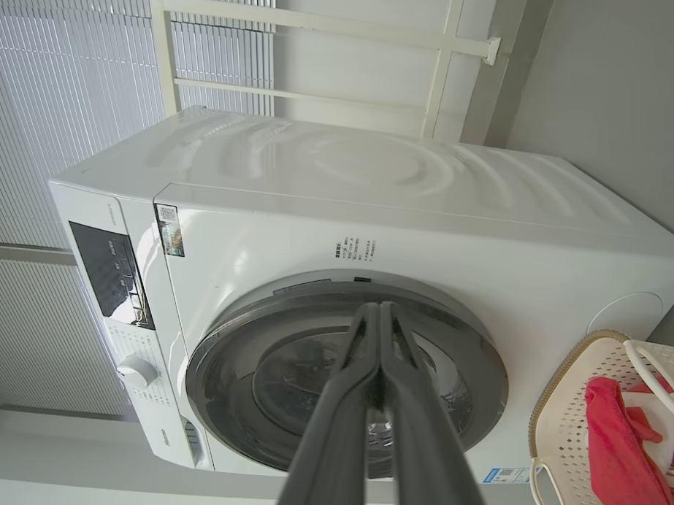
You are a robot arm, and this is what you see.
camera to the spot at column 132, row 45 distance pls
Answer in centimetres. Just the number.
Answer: 118.5
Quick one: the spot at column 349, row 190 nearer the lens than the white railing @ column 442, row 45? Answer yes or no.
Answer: Yes.
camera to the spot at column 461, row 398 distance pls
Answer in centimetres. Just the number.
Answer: 52.2
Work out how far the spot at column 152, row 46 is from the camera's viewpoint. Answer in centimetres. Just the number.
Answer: 118.1
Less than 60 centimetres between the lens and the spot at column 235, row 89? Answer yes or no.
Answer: No.
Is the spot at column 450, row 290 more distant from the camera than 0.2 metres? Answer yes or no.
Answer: Yes.
